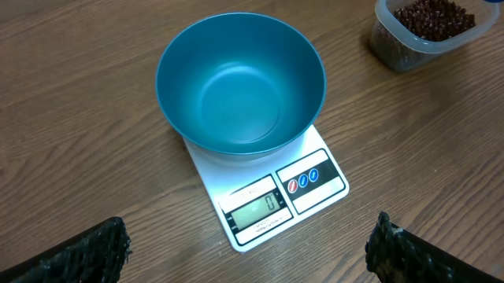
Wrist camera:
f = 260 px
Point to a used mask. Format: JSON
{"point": null}
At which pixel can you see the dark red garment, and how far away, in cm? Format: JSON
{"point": null, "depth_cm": null}
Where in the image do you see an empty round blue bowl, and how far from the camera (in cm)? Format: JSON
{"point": [239, 93], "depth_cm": 31}
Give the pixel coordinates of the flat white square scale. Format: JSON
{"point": [316, 177]}
